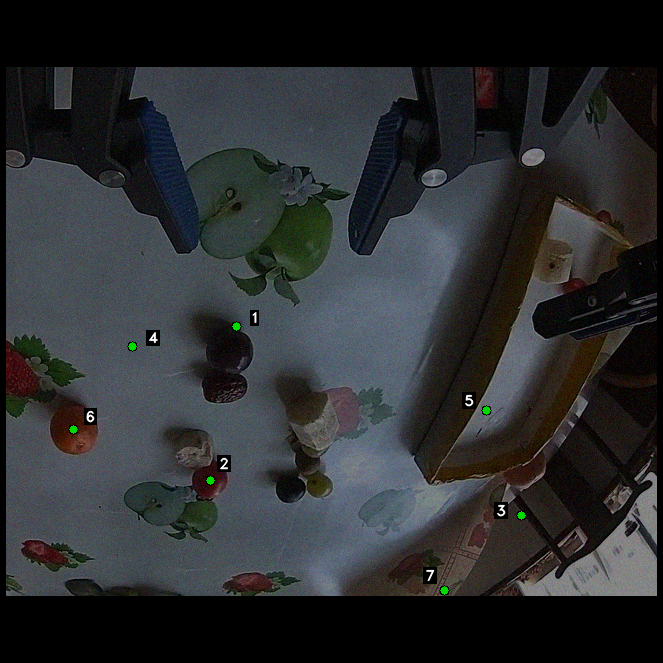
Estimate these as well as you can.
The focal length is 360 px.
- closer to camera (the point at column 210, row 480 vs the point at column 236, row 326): the point at column 236, row 326
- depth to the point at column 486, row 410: 36.7 centimetres
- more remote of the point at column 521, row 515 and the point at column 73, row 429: the point at column 521, row 515
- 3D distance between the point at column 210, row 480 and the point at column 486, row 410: 29.6 centimetres
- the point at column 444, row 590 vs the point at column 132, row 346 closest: the point at column 132, row 346
